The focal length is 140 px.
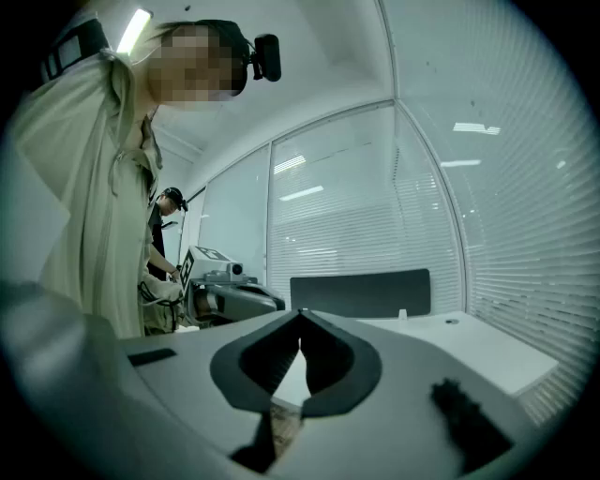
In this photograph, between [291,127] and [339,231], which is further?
[291,127]

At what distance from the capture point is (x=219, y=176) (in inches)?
58.90

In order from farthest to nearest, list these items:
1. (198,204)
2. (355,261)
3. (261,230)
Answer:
1. (198,204)
2. (261,230)
3. (355,261)

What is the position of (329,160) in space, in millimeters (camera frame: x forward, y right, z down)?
(896, 195, -525)

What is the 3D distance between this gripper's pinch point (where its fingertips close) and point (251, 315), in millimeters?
46

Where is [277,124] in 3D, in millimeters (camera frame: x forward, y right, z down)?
(1219, -247, -1160)

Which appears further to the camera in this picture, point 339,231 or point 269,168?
point 269,168

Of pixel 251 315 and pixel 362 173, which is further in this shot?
pixel 362 173

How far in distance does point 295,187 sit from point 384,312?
938 millimetres

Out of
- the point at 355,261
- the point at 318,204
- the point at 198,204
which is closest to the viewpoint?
the point at 355,261

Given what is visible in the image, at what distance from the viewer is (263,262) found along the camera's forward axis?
0.977m

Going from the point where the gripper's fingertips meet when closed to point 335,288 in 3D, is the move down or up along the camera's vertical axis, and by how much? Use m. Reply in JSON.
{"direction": "down", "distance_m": 0.220}

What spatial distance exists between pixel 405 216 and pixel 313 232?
525 mm

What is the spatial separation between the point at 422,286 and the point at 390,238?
28.8cm

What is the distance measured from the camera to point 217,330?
0.062m

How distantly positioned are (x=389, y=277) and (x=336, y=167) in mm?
737

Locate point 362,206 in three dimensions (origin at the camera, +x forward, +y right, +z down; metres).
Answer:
(0.754, 0.345, -0.172)

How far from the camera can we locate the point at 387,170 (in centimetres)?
72.2

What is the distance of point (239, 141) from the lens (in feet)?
4.755

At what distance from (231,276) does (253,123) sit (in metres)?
1.976

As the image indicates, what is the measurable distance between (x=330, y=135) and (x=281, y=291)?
3.862 ft

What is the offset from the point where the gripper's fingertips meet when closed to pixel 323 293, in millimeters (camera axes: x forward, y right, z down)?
(632, 131, 258)

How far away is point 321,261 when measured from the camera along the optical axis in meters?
0.799

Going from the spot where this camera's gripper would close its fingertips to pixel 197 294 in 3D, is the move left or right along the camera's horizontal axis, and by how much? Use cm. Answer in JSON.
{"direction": "left", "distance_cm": 11.6}

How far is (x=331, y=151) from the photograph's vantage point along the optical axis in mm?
905

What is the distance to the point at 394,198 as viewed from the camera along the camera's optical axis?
0.685 metres

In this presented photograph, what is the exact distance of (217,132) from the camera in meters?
1.676
